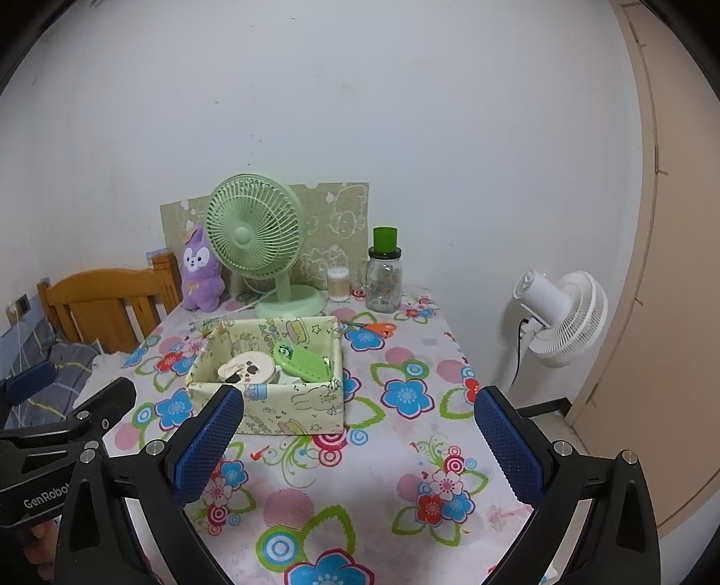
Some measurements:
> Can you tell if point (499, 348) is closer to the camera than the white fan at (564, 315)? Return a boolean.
false
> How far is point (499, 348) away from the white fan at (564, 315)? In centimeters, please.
32.5 centimeters
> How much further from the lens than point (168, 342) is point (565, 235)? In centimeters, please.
20.3 centimeters
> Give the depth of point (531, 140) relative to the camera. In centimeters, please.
60.1 centimeters
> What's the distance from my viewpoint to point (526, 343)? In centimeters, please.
68.5 centimeters
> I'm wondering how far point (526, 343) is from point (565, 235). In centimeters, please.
39.4 centimeters
